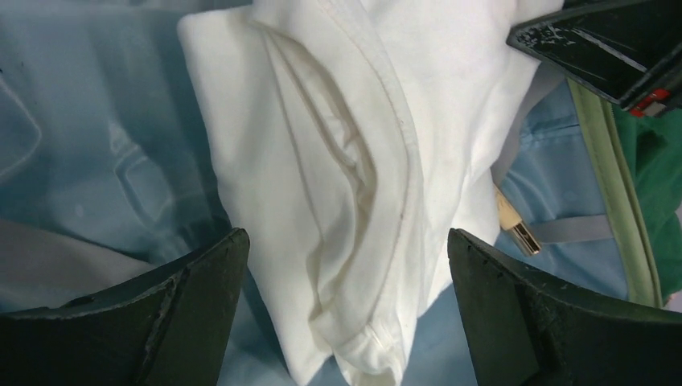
For someone standing in front of the camera and facing it, is the grey garment at (58,268) to their right or left? Format: JSON
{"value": "right"}

Does dragging the grey garment at (58,268) rightward take it away from the middle of the image? Format: JSON
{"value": "no"}

